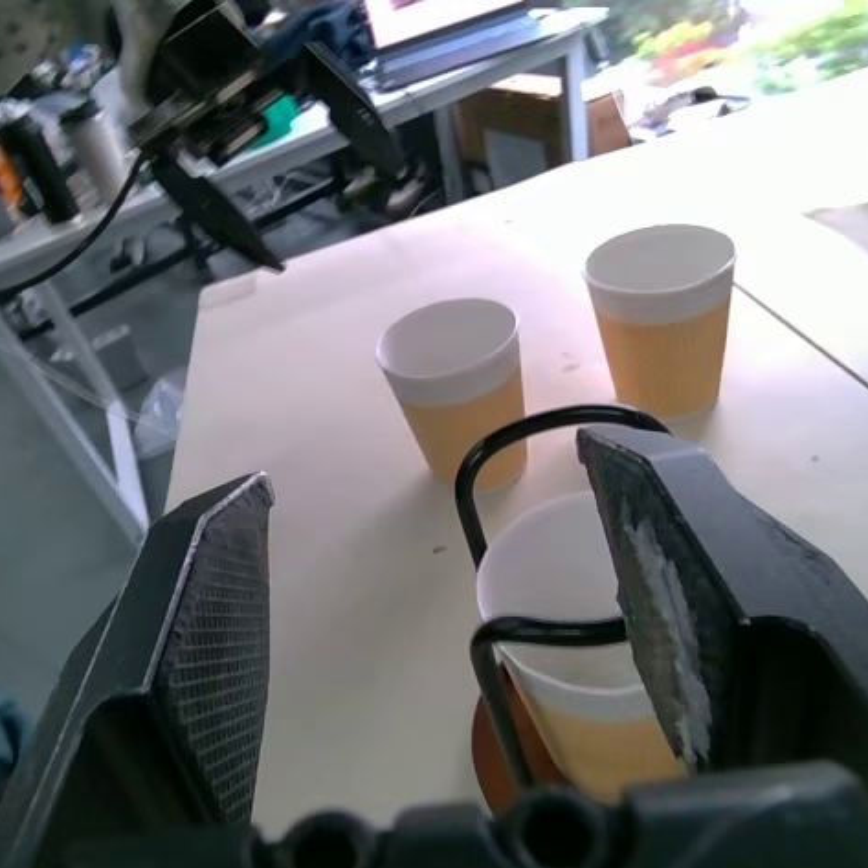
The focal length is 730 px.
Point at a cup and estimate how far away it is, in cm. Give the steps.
Position in the image: (657, 279)
Opposite edges: (599, 322), (727, 322)
Span in pixels = 727 - 599 = 128 px
Physical span ≈ 6.1 cm
Depth = focal length * physical span / span in pixels = 730 * 6.1 / 128 = 34.8 cm
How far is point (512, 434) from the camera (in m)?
0.225
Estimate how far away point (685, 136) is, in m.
0.714
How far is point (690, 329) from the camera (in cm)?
35.0
